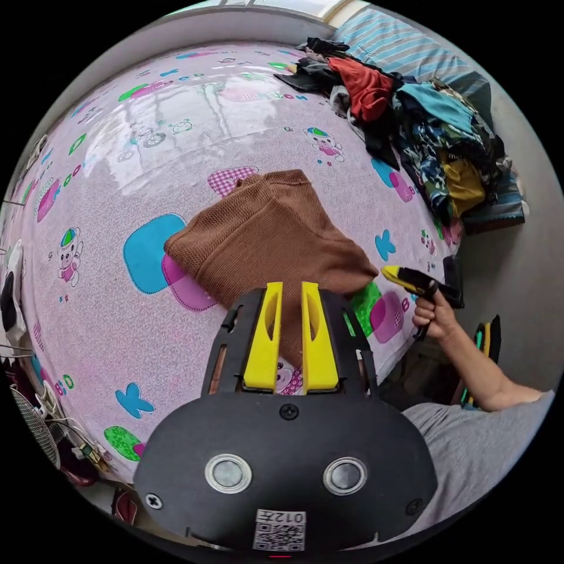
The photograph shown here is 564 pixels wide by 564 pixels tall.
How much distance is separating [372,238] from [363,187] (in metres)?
0.155

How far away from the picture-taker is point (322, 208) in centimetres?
29.9

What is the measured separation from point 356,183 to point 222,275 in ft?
1.383

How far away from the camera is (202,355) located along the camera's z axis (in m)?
0.254

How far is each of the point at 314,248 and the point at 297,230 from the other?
4.3 cm

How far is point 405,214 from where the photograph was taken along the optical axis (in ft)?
1.464

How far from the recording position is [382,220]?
39.9 centimetres

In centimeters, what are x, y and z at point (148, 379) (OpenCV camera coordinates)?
(-25.2, 17.2, 21.6)

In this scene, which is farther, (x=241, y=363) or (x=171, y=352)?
(x=171, y=352)

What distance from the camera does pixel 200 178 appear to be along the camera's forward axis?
0.260 metres

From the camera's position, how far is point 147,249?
0.230 meters

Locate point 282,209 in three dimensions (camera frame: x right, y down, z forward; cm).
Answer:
(-0.1, -13.6, 27.4)

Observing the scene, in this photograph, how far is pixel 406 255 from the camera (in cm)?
42.7

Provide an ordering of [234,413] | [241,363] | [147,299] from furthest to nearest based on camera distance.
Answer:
1. [147,299]
2. [241,363]
3. [234,413]

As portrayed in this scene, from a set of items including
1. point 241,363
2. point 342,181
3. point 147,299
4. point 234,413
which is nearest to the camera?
point 234,413

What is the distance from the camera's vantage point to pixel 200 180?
0.260 metres

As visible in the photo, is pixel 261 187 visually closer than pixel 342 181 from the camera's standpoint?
Yes

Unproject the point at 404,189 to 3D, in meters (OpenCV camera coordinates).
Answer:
(0.463, -0.371, 0.465)

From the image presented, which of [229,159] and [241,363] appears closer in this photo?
[241,363]

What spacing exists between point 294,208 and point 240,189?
103mm

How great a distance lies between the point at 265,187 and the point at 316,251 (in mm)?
148

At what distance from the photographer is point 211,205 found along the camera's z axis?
0.268 meters

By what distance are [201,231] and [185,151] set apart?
22.1 centimetres
